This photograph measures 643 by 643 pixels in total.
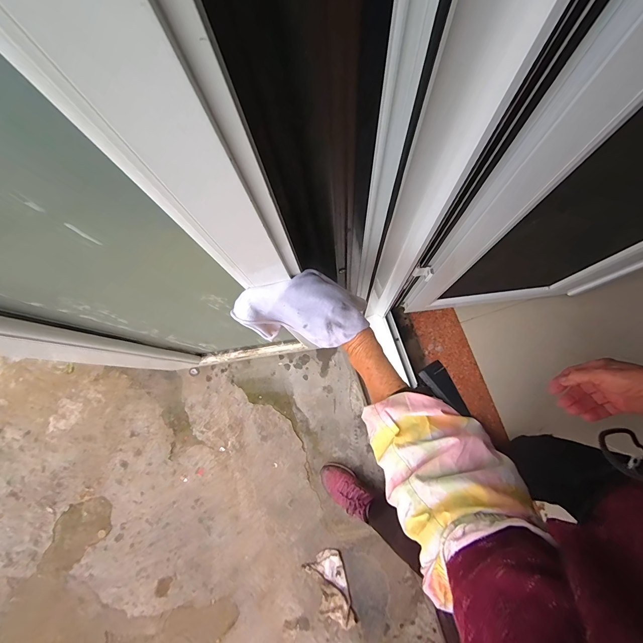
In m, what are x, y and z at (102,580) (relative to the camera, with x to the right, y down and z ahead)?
(-0.694, 0.821, 1.002)

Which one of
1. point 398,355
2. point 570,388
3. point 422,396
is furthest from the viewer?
point 398,355

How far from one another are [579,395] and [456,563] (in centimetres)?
35.4

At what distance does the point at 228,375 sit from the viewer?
1096 millimetres

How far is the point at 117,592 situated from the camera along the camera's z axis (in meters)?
0.99

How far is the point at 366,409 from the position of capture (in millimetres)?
335

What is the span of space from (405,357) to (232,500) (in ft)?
2.41

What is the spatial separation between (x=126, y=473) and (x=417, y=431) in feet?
3.70

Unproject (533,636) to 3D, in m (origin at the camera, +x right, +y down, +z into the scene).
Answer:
(0.102, 0.152, 0.152)

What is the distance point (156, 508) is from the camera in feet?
3.43

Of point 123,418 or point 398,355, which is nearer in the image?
point 398,355

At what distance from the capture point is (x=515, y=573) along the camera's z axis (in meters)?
0.18

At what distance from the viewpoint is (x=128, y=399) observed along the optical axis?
109.4cm

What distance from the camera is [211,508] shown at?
1.04 metres

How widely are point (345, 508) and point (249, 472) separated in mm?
339

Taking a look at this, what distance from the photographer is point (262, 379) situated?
105.8cm

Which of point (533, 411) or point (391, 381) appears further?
point (533, 411)

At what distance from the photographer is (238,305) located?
36.4cm

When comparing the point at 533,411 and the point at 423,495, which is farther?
the point at 533,411

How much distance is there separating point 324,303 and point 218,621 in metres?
1.20

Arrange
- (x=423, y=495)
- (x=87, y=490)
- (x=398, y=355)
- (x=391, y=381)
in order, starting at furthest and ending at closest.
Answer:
(x=87, y=490)
(x=398, y=355)
(x=391, y=381)
(x=423, y=495)

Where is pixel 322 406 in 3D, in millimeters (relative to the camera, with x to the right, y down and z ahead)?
(4, 271, 1012)

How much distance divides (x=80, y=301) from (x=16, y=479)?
1.11 m
